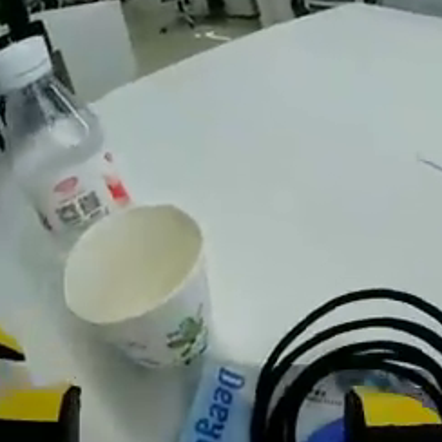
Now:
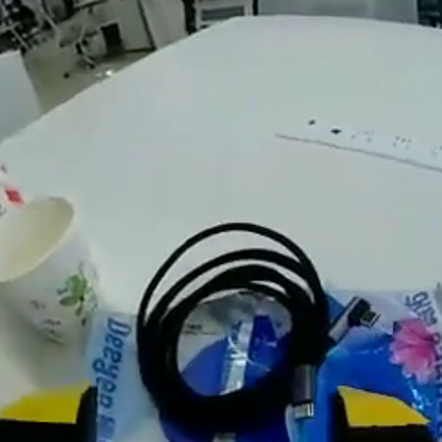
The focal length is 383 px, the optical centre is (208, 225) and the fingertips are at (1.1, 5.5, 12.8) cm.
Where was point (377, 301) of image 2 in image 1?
out of view
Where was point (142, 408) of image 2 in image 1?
out of view
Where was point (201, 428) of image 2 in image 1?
out of view
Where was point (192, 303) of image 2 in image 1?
[325, 372]
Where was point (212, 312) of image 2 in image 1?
[341, 380]
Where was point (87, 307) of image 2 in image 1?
[196, 348]
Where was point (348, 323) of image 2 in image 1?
out of view
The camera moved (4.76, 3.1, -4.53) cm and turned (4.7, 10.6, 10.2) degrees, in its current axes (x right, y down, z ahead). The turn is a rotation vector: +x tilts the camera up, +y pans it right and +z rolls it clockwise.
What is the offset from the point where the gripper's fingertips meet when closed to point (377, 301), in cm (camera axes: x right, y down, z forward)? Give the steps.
In image 1: out of view, so can't triangulate
Estimated depth ≈ 20.4 cm
Right of the camera ≈ 9.8 cm
Down from the camera ≈ 4.4 cm
Offset = (right, down, depth) - fingertips = (9.8, 4.4, 20.4) - (1.1, 5.5, 12.8) = (8.7, -1.1, 7.6) cm
Would closing now pinch that exact spot? no
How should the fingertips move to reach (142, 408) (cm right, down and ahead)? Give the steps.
In image 1: out of view, so can't triangulate
Estimated depth ≈ 18.9 cm
Right of the camera ≈ -3.6 cm
Down from the camera ≈ 10.0 cm
Offset = (right, down, depth) - fingertips = (-3.6, 10.0, 18.9) - (1.1, 5.5, 12.8) = (-4.7, 4.5, 6.1) cm
Would closing now pinch that exact spot? no
